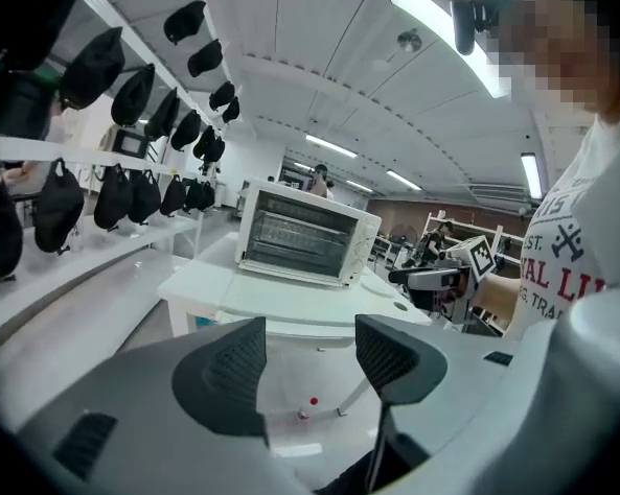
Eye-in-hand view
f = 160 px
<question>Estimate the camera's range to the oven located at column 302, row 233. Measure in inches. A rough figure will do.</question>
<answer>It's about 20 in away.</answer>
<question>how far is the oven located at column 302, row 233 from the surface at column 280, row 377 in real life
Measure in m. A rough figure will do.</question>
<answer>Straight line: 0.91 m.</answer>
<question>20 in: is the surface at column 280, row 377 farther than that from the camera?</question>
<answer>yes</answer>
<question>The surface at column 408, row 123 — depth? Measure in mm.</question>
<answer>It's about 1894 mm away.</answer>
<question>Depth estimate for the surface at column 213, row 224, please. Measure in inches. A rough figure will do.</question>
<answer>The depth is 137 in.</answer>
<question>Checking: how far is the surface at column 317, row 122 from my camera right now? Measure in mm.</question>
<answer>Maybe 2854 mm.</answer>
